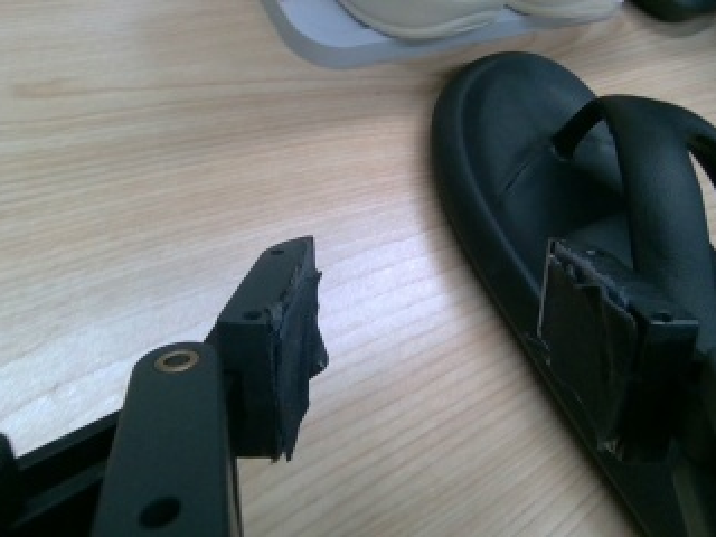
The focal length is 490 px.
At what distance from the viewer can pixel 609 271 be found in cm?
8.7

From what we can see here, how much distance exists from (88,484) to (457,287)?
0.15m

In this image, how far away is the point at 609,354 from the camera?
80 mm

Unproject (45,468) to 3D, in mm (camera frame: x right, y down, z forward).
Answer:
(-40, 26, 64)

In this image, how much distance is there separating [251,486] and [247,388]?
82 millimetres

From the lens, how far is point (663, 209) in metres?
0.16

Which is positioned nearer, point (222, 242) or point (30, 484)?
point (30, 484)

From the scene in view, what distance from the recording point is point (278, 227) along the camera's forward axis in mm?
181

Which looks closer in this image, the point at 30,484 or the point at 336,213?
the point at 30,484

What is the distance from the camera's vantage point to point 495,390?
0.584 ft

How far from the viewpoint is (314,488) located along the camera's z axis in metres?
0.15

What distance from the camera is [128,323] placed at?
15.4cm

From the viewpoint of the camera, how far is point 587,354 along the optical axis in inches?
3.43

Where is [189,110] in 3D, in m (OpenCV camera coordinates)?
(-0.065, -0.061, 0.191)

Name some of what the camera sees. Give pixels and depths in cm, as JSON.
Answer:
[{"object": "flip-flop", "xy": [533, 144], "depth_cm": 21.5}]

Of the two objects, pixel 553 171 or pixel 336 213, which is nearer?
pixel 336 213

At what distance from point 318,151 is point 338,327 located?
0.07 meters

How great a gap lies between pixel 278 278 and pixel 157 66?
0.15 m
